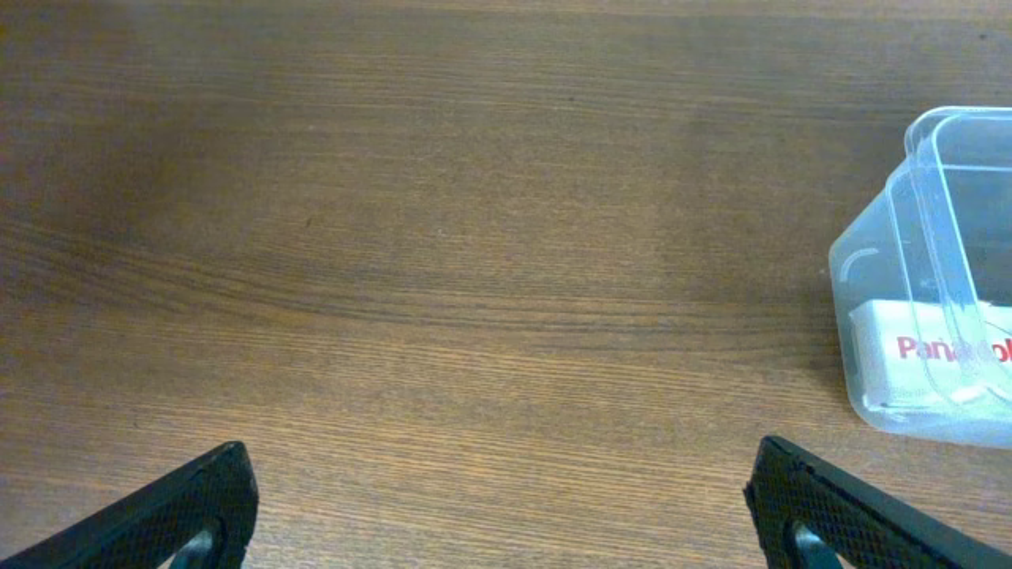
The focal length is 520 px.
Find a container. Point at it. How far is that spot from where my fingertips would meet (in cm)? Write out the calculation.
Where the fingertips would meet: at (501, 468), depth ~ 9.5 cm
Container: at (957, 342), depth ~ 19.1 cm
Ahead = object depth - fingertip depth = 19.1 - 9.5 = 9.6 cm
Right of the fingertips ~ 17.0 cm
Down from the fingertips ~ -1.3 cm
Straight-line distance = sqrt(ahead**2 + right**2 + down**2) = sqrt(9.6**2 + 17.0**2 + (-1.3)**2) = 19.6 cm
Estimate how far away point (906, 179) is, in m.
0.23
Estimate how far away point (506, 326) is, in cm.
30.4
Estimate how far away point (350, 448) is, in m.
0.28
